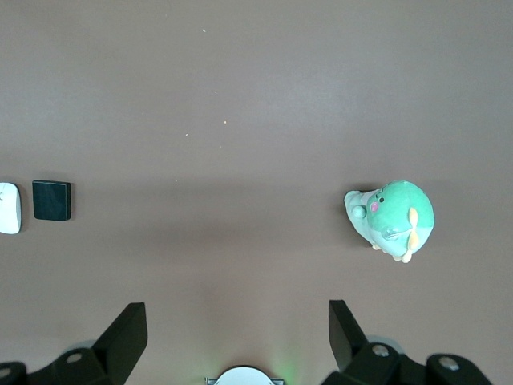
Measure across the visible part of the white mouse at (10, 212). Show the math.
True span ≈ 11.2 cm
Edges: (10, 183), (10, 233)
Span in the image = 233 − 183 = 50 px
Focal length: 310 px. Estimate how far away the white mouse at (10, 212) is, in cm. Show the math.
Distance = focal length × true span ÷ span in the image = 310 × 11.2 ÷ 50 = 69.4 cm
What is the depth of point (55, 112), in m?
0.636
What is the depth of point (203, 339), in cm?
72.0
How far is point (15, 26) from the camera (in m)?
0.609
